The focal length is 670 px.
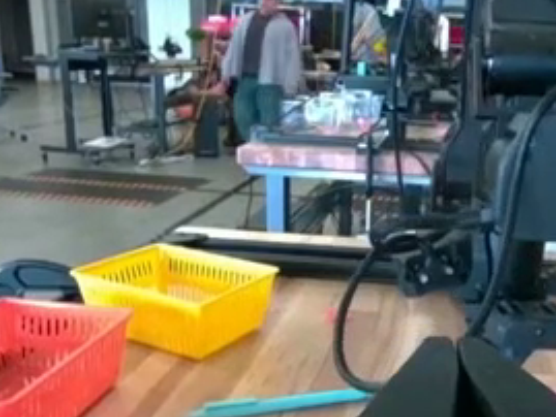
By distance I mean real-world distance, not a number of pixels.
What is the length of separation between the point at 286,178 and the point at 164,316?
1241 millimetres

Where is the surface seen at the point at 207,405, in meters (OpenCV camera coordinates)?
(-0.050, 0.144, 0.496)

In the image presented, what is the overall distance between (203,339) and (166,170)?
16.108 ft

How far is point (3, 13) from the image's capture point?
16.706ft

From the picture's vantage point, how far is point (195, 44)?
496.2 centimetres

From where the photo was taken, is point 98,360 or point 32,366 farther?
point 32,366

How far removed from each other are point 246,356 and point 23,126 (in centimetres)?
526.1

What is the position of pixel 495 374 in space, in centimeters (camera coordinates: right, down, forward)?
(2.9, 2.2, 8.4)

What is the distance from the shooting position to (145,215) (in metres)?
4.190

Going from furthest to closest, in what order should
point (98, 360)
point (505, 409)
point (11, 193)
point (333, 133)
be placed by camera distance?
point (11, 193)
point (333, 133)
point (98, 360)
point (505, 409)

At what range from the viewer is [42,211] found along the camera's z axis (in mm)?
4347

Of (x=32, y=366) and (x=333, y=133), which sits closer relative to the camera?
(x=32, y=366)

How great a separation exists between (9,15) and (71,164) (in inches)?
46.10

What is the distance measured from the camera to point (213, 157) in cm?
552.5

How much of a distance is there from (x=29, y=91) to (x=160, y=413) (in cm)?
540.4

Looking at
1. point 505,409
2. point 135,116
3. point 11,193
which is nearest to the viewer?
point 505,409

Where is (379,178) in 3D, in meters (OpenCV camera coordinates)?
(0.266, -0.078, 1.738)

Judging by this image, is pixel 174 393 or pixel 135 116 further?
pixel 135 116

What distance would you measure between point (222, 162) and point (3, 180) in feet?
5.027

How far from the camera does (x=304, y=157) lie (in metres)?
1.771

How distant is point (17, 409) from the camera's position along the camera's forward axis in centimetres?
41.1

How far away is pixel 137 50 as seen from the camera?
16.294 feet

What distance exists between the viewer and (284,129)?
78.67 inches
